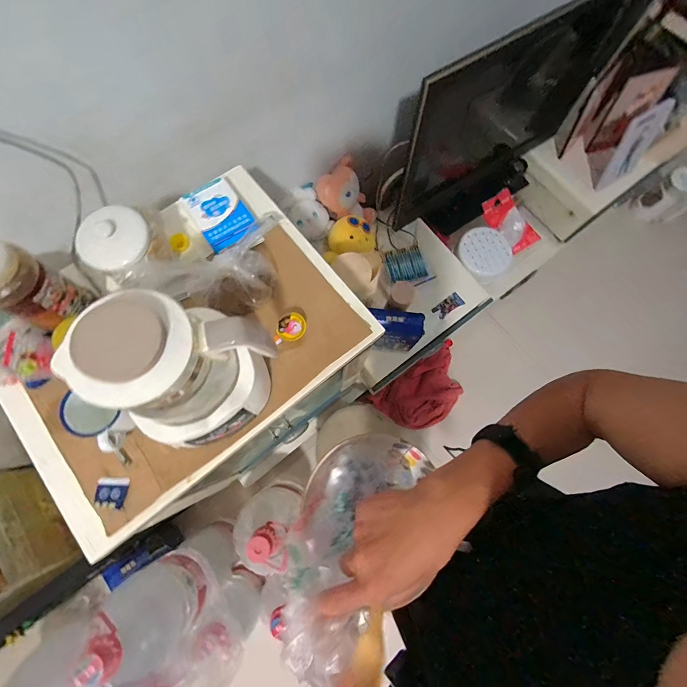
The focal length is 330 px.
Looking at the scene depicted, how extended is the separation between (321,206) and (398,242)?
11.26 inches

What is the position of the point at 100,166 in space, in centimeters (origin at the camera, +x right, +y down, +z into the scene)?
(-43.6, -31.8, 58.8)

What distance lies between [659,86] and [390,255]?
43.06 inches

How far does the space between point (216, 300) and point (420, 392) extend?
0.95 metres

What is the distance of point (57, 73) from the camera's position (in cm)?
49.8

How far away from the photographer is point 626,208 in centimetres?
162.8

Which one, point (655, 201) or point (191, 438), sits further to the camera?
point (655, 201)

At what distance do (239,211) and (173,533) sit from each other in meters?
1.16

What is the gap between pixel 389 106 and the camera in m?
0.99

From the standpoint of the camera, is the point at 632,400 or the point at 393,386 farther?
the point at 393,386

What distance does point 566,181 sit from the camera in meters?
1.23

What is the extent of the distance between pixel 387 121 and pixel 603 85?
33.35 inches

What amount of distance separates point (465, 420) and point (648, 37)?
55.47 inches

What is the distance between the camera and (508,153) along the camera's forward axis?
47.96 inches

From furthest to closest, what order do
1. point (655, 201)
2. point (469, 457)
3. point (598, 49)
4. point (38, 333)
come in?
point (655, 201) > point (598, 49) > point (38, 333) > point (469, 457)

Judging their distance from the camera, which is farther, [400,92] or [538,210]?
[538,210]

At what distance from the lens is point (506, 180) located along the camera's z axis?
1.25 m

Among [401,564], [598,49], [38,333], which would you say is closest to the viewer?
[401,564]

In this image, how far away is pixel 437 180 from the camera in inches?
49.00

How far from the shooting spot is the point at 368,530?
28.1 cm

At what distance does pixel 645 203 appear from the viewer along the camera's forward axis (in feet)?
5.11

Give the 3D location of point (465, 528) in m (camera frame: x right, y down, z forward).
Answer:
(0.103, 0.156, 0.278)

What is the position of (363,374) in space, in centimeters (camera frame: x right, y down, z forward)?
(7.5, 11.3, 121.1)
